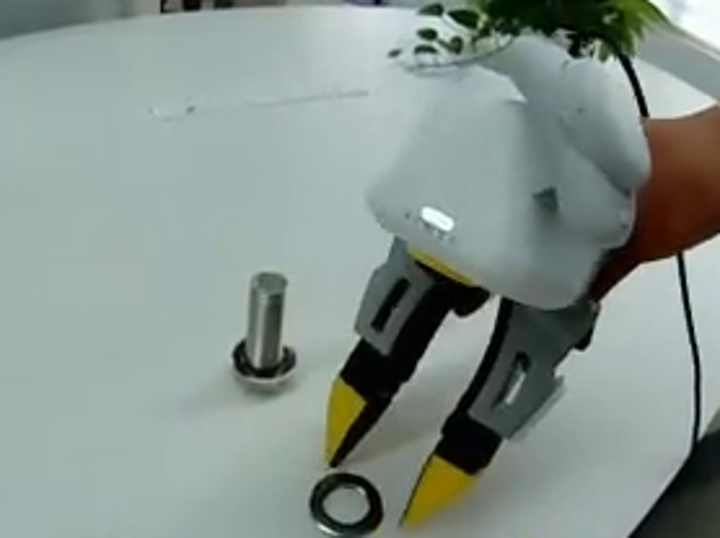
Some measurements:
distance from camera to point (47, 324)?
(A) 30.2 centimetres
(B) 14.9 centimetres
A
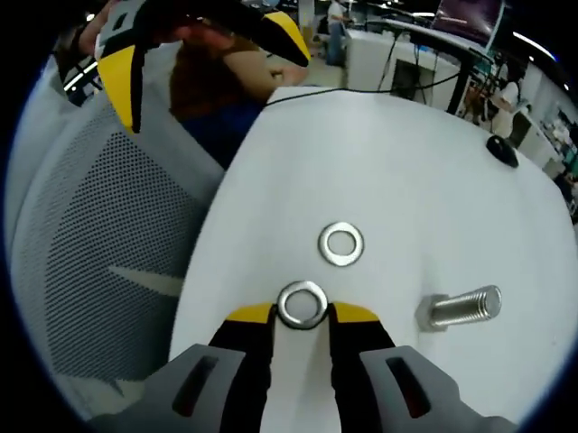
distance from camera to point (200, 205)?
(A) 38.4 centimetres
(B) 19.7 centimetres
B
